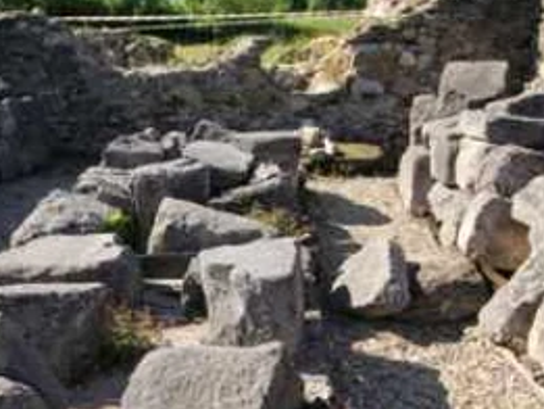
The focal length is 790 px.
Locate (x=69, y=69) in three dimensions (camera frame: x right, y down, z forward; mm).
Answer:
(-3348, -2210, 13009)

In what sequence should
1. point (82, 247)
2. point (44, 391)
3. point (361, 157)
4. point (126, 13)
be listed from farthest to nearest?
point (126, 13)
point (361, 157)
point (82, 247)
point (44, 391)

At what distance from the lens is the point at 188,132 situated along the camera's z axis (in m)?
13.0

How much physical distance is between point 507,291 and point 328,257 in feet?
7.74

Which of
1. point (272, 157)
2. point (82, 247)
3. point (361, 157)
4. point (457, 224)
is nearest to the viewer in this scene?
point (82, 247)

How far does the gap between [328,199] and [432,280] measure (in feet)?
14.4

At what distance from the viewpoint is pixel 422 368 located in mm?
5759

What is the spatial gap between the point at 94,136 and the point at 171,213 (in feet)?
22.2

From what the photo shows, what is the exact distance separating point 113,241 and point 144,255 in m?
0.66

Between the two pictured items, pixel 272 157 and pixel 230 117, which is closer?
pixel 272 157

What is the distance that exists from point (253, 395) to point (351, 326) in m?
2.68

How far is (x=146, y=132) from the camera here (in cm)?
1128

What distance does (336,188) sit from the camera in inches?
460

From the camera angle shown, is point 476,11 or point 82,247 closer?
point 82,247

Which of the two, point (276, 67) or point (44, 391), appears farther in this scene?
point (276, 67)

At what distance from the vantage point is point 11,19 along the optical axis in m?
12.9

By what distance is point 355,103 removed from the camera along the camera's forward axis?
45.7 feet

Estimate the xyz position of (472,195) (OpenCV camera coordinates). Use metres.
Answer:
(1.91, -0.07, 8.03)

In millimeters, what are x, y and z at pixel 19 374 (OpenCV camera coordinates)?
(-1188, 796, 3550)

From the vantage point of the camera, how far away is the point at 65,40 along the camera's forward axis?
13070 mm

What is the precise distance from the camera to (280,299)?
5.10 meters

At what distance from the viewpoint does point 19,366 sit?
3573 mm

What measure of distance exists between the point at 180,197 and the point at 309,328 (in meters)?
2.34
